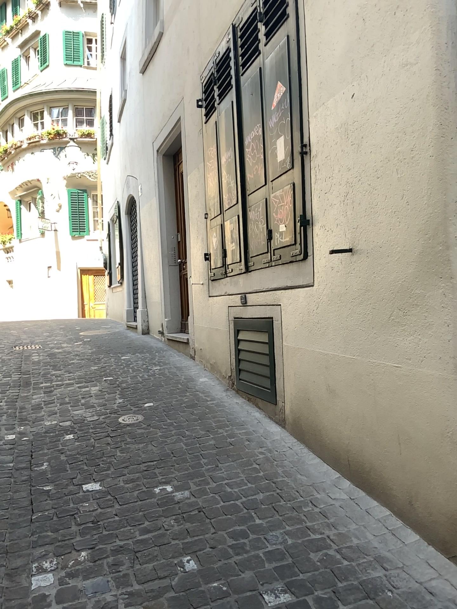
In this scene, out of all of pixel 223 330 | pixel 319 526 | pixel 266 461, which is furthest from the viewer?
pixel 223 330

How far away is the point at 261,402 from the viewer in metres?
3.91

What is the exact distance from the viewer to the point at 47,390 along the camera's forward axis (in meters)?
4.68

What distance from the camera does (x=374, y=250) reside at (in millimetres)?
2432

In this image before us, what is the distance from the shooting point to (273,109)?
3449mm

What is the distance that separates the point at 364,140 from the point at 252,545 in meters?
1.93

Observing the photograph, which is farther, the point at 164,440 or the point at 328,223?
the point at 164,440

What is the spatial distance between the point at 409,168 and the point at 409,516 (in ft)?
5.05

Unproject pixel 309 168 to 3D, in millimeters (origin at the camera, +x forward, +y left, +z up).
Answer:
(3010, -474, 793)

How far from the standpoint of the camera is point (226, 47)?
13.7 feet

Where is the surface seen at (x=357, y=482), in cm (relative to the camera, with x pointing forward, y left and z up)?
(270, -68, -96)

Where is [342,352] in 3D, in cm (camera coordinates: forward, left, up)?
(275, -61, -27)

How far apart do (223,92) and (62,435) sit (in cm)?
298

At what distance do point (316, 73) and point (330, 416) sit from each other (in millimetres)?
1952

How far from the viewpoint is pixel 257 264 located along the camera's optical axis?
12.7ft

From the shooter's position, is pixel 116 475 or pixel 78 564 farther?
pixel 116 475

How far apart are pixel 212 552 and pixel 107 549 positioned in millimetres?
465

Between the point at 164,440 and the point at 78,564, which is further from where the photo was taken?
the point at 164,440

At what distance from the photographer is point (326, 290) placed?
2898mm

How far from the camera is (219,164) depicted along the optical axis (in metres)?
4.45

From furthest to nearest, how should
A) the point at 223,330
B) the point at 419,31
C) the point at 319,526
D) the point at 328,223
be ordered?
the point at 223,330, the point at 328,223, the point at 319,526, the point at 419,31

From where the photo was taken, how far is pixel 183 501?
2598 millimetres

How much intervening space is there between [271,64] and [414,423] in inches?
101
